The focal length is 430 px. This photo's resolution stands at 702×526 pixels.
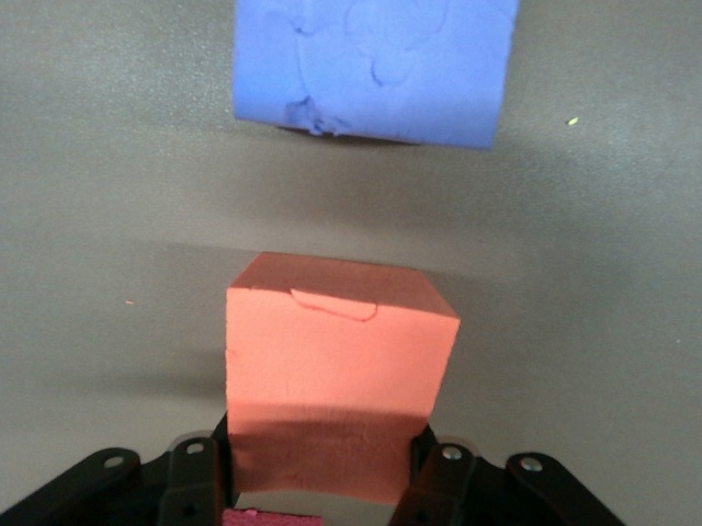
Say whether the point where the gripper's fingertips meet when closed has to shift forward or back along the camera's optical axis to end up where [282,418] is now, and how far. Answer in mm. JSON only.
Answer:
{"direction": "back", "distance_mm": 40}

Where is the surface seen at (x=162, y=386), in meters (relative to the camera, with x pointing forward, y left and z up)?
(0.180, 0.081, -0.050)

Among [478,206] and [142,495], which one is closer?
[142,495]

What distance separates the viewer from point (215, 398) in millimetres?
182

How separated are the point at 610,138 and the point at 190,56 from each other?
0.154 m

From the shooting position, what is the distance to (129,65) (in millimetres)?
143

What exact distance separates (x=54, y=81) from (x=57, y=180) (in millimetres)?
33

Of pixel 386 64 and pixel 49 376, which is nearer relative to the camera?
pixel 386 64

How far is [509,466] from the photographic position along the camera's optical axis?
10.8 cm

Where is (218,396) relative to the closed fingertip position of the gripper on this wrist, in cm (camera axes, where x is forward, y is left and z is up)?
(1.8, 4.8, 0.7)

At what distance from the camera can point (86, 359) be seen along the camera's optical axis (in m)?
0.174

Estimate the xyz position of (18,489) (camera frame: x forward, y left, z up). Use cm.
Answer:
(19.1, 15.2, -10.0)

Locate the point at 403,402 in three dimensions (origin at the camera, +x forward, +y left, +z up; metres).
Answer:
(0.123, -0.014, -0.039)

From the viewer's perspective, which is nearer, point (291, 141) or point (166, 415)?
point (291, 141)

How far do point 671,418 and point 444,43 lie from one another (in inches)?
8.05

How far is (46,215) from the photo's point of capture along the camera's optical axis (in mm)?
156

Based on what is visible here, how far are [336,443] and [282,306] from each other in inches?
1.89

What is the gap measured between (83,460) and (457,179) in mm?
145

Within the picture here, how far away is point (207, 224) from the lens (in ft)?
0.526

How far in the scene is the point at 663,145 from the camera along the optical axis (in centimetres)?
16.0

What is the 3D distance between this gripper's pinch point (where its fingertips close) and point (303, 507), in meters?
0.067

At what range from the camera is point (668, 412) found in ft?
0.644

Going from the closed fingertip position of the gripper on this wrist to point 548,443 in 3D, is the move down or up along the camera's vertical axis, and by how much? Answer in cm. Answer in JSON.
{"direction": "down", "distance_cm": 2.0}

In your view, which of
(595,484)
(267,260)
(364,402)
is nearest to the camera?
(364,402)

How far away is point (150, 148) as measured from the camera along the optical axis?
151 mm

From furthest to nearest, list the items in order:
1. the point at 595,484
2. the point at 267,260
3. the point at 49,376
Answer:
the point at 595,484 > the point at 49,376 > the point at 267,260

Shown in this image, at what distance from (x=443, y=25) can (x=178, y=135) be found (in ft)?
0.330
